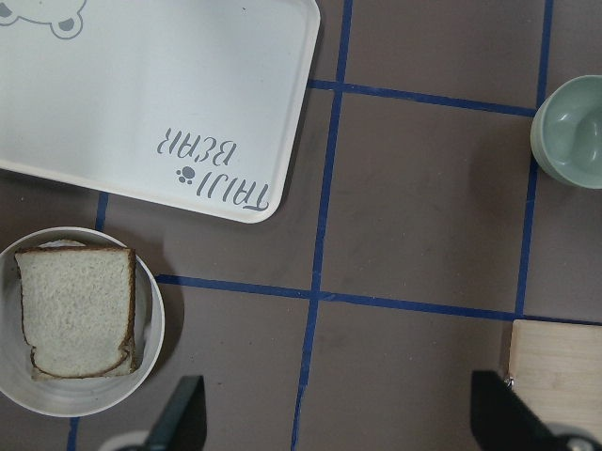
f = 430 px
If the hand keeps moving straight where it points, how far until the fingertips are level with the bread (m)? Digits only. 0.287
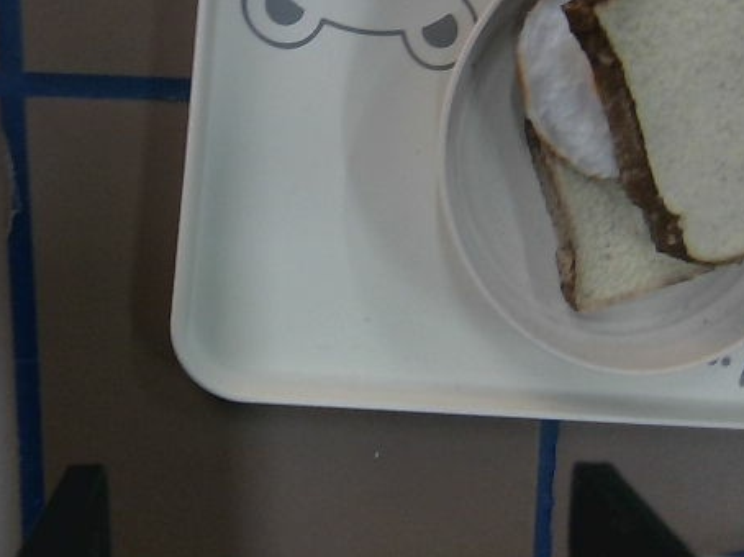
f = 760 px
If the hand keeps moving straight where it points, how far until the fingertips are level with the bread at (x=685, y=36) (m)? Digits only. 0.139
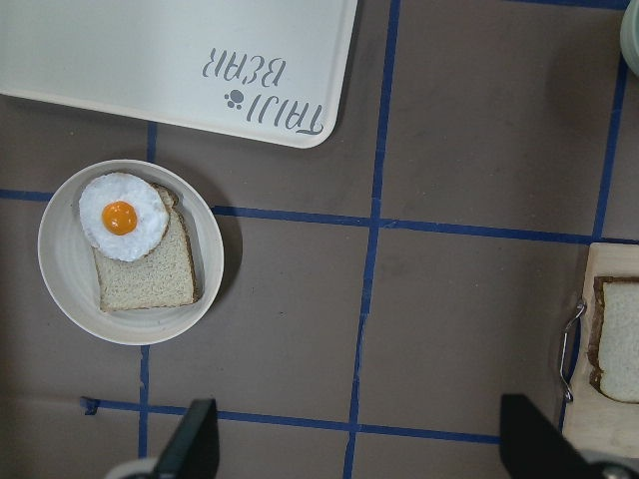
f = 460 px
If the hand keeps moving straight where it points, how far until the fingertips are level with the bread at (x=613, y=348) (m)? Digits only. 0.318
